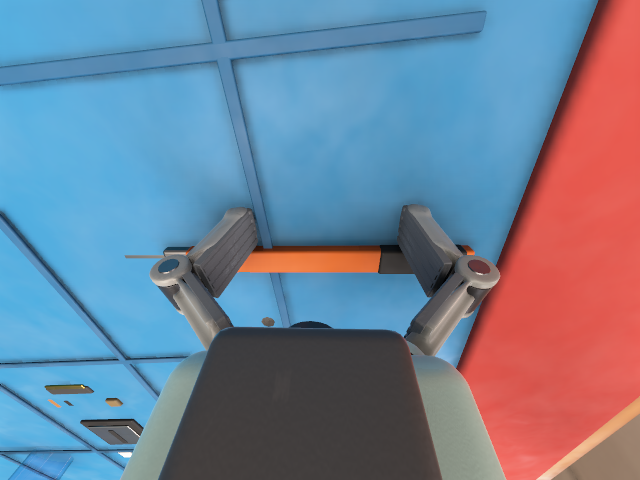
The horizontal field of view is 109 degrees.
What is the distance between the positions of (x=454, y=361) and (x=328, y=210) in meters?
0.179

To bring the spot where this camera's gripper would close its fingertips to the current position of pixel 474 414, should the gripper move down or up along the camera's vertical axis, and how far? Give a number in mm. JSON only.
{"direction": "down", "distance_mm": 47}

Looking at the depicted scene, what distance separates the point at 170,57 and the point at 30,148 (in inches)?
3.53

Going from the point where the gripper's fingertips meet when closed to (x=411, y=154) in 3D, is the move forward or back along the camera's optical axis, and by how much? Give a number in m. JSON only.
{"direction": "back", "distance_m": 0.026}

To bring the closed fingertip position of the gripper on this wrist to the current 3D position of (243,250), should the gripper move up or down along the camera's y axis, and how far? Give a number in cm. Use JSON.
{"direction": "down", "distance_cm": 1.8}

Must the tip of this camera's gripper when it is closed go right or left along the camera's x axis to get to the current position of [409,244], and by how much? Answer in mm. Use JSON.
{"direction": "right", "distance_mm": 45}

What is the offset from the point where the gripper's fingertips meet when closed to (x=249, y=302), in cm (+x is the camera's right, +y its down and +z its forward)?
(-5.3, 5.7, 2.7)

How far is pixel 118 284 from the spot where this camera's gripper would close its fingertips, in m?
0.149

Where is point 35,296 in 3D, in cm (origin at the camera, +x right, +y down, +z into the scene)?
(-20.4, 4.1, 16.3)

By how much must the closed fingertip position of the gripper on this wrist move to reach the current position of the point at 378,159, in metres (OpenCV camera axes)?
(0.026, -0.027, -0.024)

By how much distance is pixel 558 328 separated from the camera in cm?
16.1

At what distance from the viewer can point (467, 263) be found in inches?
3.55

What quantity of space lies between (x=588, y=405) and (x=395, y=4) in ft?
1.171

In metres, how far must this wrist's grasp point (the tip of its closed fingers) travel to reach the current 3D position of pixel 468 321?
0.135

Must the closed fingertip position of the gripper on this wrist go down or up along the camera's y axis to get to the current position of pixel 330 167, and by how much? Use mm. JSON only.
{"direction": "up", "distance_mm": 24}

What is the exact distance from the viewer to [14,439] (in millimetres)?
298

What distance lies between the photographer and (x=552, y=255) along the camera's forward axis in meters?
0.129

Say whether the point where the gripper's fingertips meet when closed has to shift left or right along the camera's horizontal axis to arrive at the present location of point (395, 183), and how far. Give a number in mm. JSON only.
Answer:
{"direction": "right", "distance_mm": 37}

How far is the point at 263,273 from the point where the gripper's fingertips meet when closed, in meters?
0.054

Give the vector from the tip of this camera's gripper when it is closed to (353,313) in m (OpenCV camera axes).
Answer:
(0.022, 0.066, 0.032)
